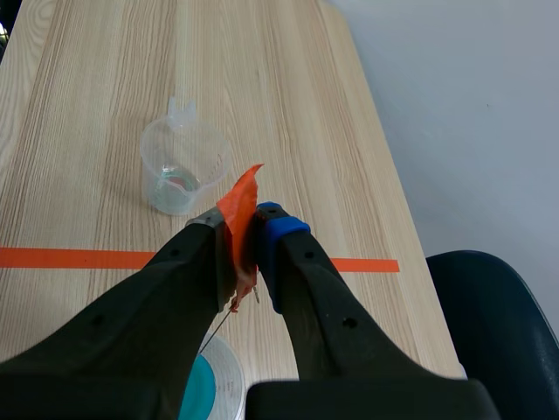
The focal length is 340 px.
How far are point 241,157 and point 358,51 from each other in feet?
1.900

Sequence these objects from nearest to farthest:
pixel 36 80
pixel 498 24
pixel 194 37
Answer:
pixel 36 80 → pixel 194 37 → pixel 498 24

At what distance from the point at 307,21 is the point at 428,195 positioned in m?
0.660

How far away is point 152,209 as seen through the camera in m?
0.404

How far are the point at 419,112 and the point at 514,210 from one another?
413 mm

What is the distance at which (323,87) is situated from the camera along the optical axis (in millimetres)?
662

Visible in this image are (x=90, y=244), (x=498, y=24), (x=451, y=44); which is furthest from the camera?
(x=451, y=44)

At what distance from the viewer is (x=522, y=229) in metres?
1.026

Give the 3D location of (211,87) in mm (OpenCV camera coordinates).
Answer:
(-115, -189, 537)

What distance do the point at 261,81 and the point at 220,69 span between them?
0.073 metres

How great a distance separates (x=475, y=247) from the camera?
1.153m

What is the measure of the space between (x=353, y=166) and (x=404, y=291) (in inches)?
8.72

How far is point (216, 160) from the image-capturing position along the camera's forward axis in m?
0.403

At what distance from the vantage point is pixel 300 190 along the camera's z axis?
1.692 ft

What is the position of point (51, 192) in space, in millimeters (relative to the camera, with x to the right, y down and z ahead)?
(-251, -16, 364)

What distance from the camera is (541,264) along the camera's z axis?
1081 mm

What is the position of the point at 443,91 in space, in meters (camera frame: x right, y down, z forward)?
(0.406, -0.298, 0.868)

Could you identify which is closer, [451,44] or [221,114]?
[221,114]

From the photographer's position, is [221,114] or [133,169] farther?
[221,114]

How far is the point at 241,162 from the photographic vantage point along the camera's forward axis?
1.619 feet

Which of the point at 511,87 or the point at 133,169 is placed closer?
the point at 133,169

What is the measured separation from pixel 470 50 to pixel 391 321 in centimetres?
66.6

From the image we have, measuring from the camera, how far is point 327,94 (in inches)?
25.86
